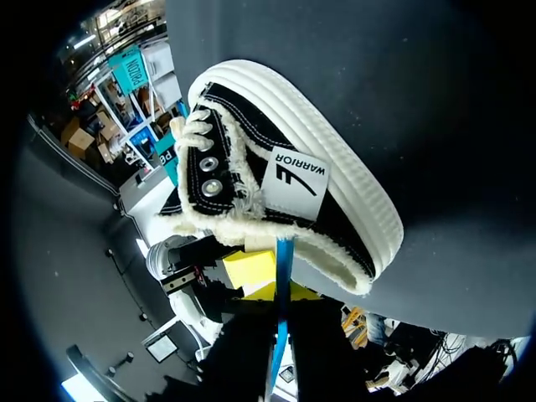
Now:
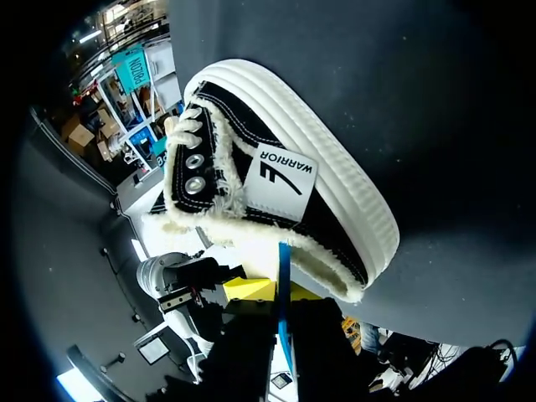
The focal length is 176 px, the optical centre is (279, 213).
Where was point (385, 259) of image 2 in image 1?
[391, 253]
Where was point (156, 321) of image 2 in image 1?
[164, 319]
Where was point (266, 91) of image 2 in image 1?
[275, 94]
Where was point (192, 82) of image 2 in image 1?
[197, 83]
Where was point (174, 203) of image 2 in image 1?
[192, 205]
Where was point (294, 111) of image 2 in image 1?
[303, 114]
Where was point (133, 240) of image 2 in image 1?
[138, 240]
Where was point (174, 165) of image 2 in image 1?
[187, 167]
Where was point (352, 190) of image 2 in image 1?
[360, 190]
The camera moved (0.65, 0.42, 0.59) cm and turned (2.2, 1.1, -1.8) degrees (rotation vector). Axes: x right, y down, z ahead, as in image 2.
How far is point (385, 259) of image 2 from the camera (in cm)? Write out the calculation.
Match in image 1: (391, 253)
Lens distortion: too large to triangulate
Estimated depth: about 9.8 cm
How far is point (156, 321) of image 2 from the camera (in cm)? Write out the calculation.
Match in image 1: (164, 319)
Lens distortion: too large to triangulate
Estimated depth: about 194.4 cm
